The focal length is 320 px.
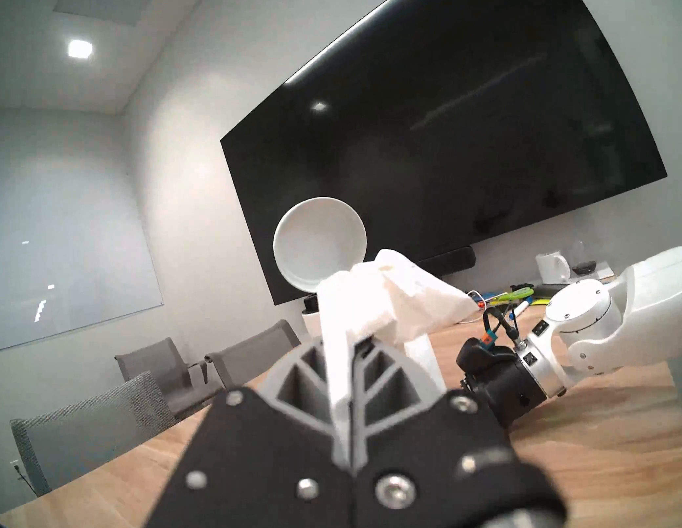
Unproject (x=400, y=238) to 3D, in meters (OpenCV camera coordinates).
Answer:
(0.229, -0.095, 1.207)

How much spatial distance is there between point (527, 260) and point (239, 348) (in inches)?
44.67

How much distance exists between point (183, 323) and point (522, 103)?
2626 mm

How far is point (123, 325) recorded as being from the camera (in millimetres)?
2344

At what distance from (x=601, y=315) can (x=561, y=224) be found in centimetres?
82.5

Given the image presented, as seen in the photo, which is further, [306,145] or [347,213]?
[306,145]

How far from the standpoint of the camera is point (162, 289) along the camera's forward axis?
2634mm

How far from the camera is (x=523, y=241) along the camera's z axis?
3.497ft

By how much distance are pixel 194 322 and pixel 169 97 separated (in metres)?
1.691

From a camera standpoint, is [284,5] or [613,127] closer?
[613,127]

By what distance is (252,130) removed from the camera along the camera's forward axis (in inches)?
60.77

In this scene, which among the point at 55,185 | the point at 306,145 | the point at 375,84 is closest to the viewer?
the point at 375,84

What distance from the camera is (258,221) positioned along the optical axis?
64.19 inches

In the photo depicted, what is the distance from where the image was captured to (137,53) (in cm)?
209.2

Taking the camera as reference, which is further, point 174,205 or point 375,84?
point 174,205

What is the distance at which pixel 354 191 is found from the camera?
127.3cm

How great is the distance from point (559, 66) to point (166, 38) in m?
2.580

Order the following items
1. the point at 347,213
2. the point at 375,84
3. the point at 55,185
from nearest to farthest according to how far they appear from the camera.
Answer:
1. the point at 347,213
2. the point at 375,84
3. the point at 55,185

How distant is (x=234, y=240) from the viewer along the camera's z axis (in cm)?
197.3

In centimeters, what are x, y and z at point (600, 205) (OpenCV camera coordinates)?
(82.1, -18.0, 90.1)

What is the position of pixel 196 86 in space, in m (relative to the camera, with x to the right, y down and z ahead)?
(-0.955, -1.164, 1.953)

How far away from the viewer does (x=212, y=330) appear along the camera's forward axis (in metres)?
2.290

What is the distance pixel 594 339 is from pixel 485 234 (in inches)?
30.24
